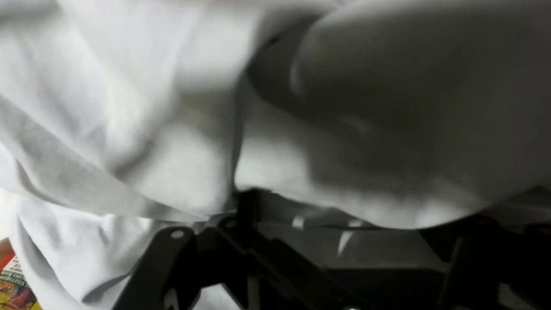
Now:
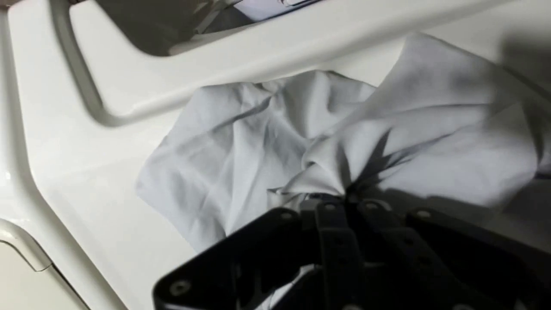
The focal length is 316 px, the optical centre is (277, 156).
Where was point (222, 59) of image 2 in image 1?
out of view
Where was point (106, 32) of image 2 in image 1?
out of view
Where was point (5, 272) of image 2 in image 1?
out of view
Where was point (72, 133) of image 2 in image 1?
out of view
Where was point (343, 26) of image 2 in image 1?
out of view
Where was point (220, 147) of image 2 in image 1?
out of view
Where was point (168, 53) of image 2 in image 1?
out of view
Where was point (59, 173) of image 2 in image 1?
out of view
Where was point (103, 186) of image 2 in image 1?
out of view
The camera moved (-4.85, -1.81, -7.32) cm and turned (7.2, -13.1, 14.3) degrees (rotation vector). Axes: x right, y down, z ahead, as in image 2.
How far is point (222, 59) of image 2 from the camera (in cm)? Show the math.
Match in image 1: out of view, so can't triangulate
Depth by eye: about 24.0 cm
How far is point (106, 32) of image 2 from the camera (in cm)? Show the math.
Match in image 1: out of view, so can't triangulate
Depth by eye: about 27.7 cm
